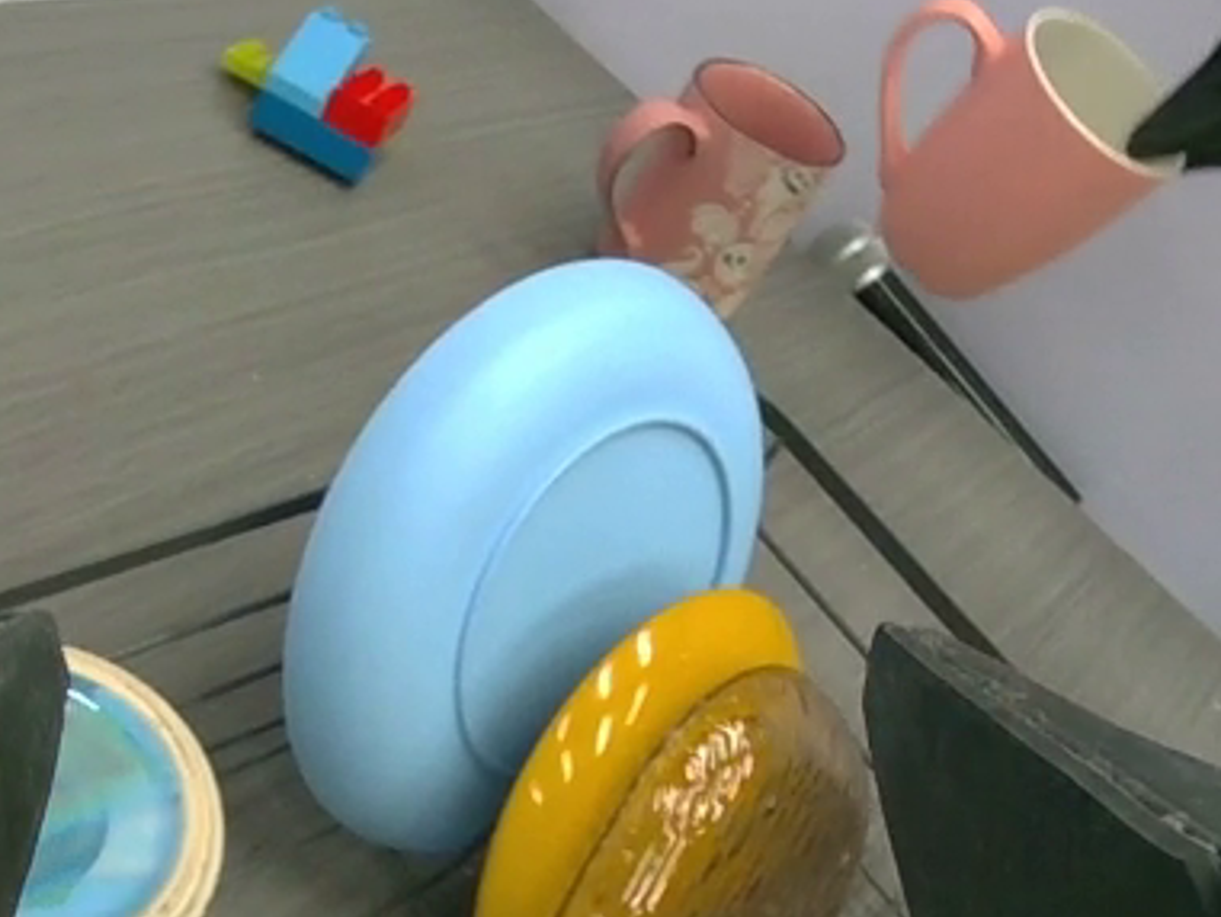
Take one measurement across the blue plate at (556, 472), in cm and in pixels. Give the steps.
Real size ~ 18.0 cm
Edges: (294, 752), (722, 328)
Size in pixels = sqrt((722 - 294)**2 + (752 - 328)**2) = 602 px
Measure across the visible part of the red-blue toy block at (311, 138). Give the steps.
Real size ~ 6.4 cm
Edges: (254, 106), (366, 169)
Size in pixels = sqrt((366 - 254)**2 + (169 - 106)**2) = 129 px
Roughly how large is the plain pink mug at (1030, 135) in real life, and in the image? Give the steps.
Real size ~ 9.7 cm
Edges: (1030, 20), (1030, 270)
Size in pixels = 270 - 20 = 250 px
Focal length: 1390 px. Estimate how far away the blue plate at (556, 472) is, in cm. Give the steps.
Distance from the camera = focal length * real size / size in pixels = 1390 * 18.0 / 602 = 41.6 cm
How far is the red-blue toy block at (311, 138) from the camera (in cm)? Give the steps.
Distance from the camera = focal length * real size / size in pixels = 1390 * 6.4 / 129 = 69.0 cm
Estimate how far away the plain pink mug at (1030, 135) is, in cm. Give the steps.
Distance from the camera = focal length * real size / size in pixels = 1390 * 9.7 / 250 = 53.9 cm
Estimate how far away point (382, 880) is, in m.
0.454
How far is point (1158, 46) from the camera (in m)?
0.748
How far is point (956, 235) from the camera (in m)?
0.562
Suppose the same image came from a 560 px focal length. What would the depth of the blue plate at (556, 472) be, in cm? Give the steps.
Distance from the camera = focal length * real size / size in pixels = 560 * 18.0 / 602 = 16.7 cm
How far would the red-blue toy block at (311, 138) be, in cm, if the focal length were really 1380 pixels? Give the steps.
Distance from the camera = focal length * real size / size in pixels = 1380 * 6.4 / 129 = 68.5 cm
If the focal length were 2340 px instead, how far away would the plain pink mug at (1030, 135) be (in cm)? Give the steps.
Distance from the camera = focal length * real size / size in pixels = 2340 * 9.7 / 250 = 90.8 cm
